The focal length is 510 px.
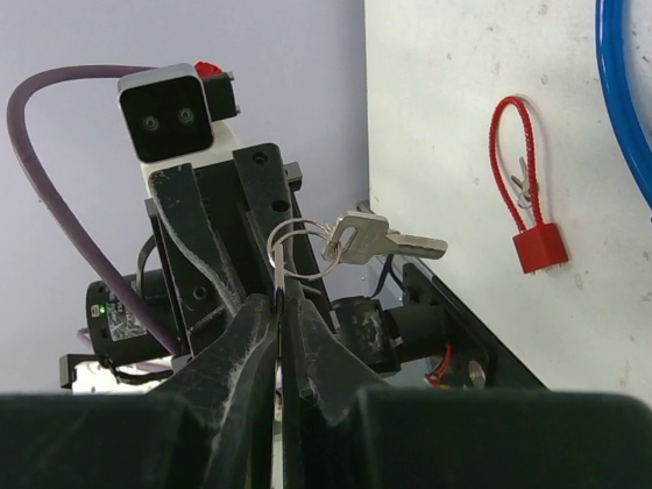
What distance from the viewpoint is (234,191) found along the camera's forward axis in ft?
0.791

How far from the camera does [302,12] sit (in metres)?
0.682

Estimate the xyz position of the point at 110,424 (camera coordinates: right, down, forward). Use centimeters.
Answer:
(-1.4, 1.2, 3.2)

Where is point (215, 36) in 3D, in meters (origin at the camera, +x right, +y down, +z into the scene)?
(-0.147, -0.278, 0.663)

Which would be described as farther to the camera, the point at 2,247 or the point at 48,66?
the point at 2,247

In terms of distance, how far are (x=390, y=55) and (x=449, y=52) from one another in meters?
0.143

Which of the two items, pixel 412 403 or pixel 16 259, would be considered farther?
pixel 16 259

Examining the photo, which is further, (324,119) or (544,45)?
(324,119)

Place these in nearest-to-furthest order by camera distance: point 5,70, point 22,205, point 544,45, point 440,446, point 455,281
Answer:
point 440,446 < point 544,45 < point 455,281 < point 5,70 < point 22,205

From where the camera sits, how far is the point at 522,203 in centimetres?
41.2

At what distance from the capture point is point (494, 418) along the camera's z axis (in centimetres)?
3.4

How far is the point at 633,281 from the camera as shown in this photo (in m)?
0.324

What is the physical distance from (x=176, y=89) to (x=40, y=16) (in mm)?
490

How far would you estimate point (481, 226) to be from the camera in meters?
0.487

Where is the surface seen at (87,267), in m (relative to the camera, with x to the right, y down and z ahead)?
(-0.360, 0.034, 0.738)

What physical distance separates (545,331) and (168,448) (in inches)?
16.89

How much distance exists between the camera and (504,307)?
0.471m

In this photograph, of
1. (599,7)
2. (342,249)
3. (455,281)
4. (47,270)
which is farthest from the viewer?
(47,270)

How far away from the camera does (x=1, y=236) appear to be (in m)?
0.689

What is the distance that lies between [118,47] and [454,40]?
42.7cm

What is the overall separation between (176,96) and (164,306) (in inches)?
4.78

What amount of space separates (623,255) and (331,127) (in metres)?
0.503

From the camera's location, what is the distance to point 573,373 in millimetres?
395
